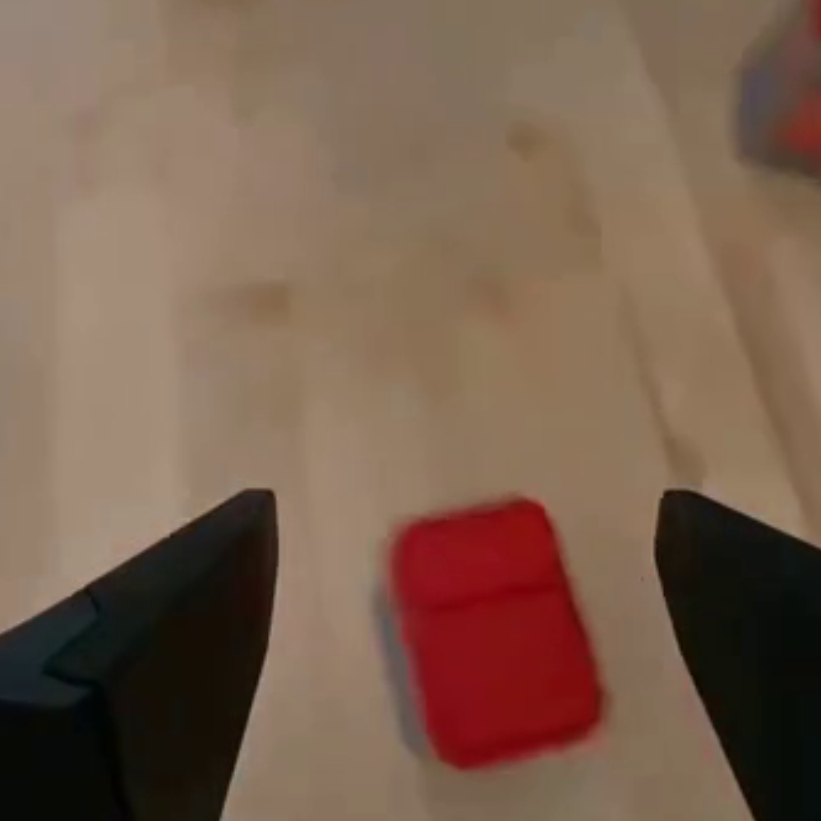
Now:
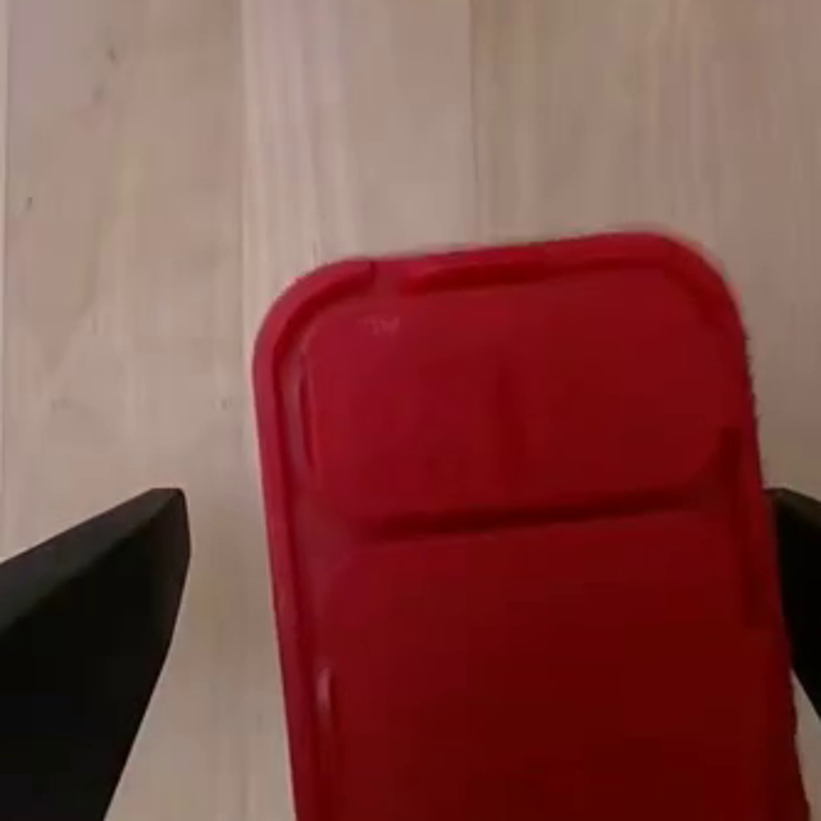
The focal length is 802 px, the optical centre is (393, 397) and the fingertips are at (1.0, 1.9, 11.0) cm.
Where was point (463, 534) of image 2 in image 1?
[469, 607]
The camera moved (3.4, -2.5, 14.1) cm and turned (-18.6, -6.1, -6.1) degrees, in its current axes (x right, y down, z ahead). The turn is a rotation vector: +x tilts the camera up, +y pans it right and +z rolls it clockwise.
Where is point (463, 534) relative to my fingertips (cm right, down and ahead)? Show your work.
Match in image 1: (469, 607)
Lens distortion: small
With the camera's turn undone = (469, 607) rotated by (18.6, 6.1, 6.1) degrees = (544, 355)
Disparity in y = 355 - 534 = -179 px
Pixels from centre = 355 - 397 = -42 px
Depth = (focal length * move down - pixels from centre * move ahead) / disparity = (802 * (-2.5) - (-42) * 14.1) / (-179) = (-2005 - (-592.2)) / (-179) = -1412.8 / (-179) = 7.9 cm
Right of the camera = (x - centre x) * depth / focal length = (463 - 393) * 7.9 / 802 = 0.7 cm
Down from the camera = (y - centre y) * depth / focal length = (534 - 397) * 7.9 / 802 = 1.3 cm
From the fingertips = (right, down, depth) - fingertips = (0.7, 1.3, 7.9) - (1.0, 1.9, 11.0) = (-0.3, -0.6, -3.1) cm
If I closed now, would that point be between the fingertips? maybe
